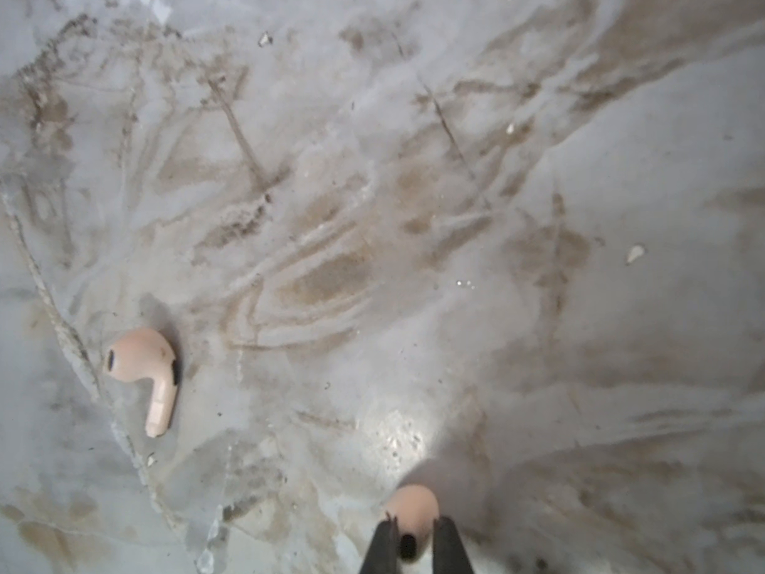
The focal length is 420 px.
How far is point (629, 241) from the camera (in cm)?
8.8
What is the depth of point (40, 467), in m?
0.16
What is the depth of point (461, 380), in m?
0.10
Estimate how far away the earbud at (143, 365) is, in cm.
12.5
